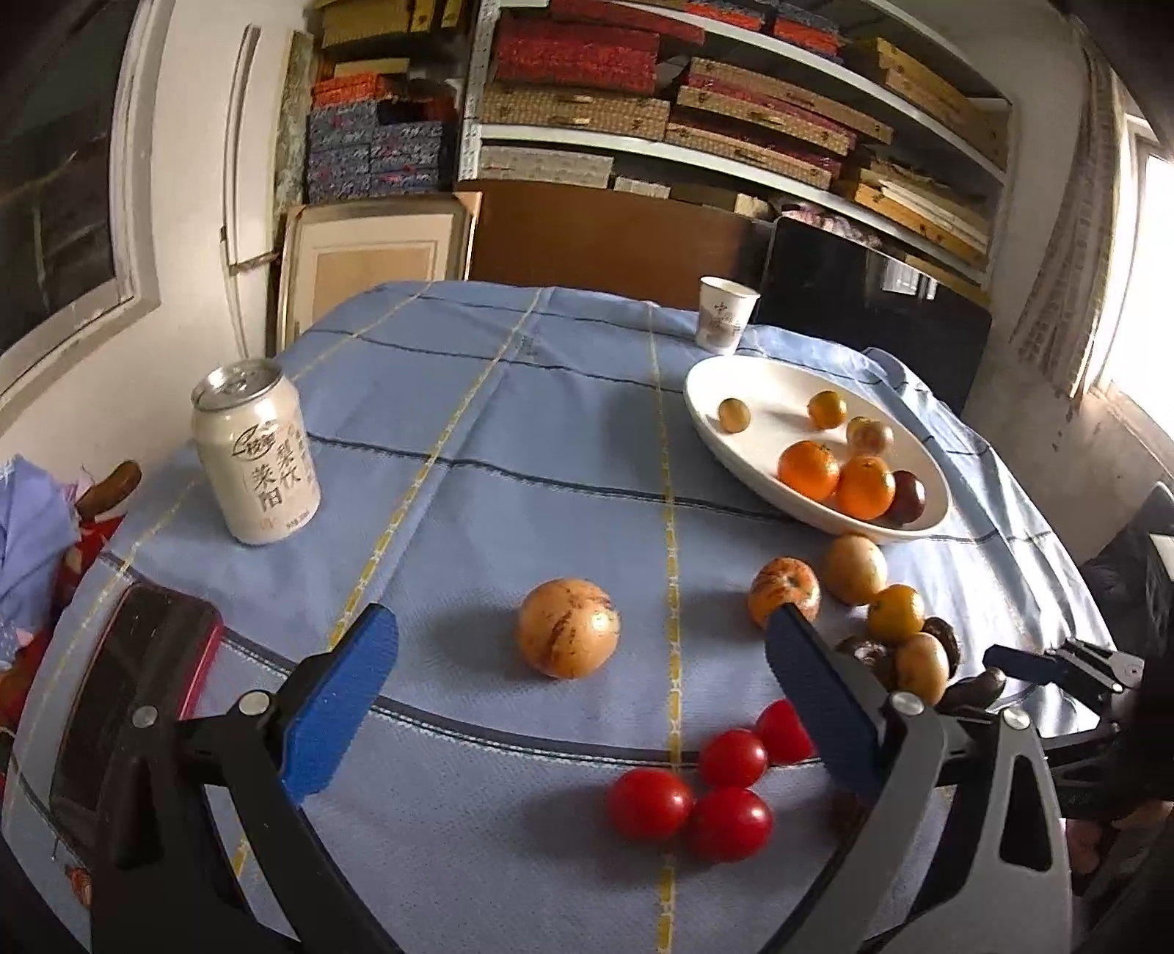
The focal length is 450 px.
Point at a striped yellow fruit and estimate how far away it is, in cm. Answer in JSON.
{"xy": [569, 628], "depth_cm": 17.4}
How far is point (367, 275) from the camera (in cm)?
116.2
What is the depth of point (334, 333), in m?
0.414
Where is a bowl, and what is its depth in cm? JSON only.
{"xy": [771, 397], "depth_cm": 42.4}
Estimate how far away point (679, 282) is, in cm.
125.8
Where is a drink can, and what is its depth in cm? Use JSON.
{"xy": [257, 463], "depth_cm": 18.2}
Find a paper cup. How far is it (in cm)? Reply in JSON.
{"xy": [725, 312], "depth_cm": 49.4}
